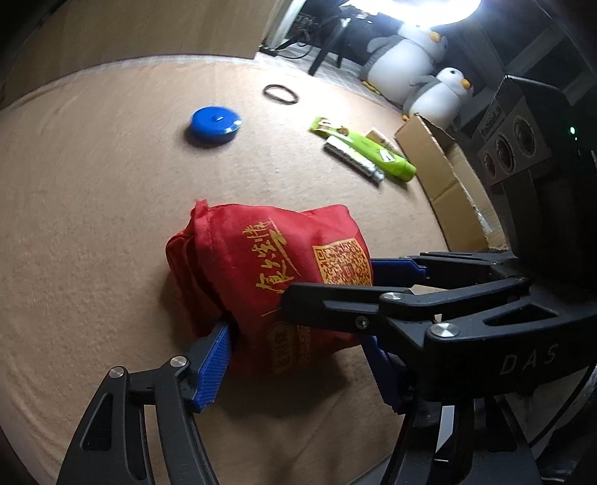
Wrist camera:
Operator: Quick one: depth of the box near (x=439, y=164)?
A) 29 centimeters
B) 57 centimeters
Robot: A)
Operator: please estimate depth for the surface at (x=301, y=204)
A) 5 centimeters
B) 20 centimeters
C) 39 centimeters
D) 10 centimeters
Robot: B)
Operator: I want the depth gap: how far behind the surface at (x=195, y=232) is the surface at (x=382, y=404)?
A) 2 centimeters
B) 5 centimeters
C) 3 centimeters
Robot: B)
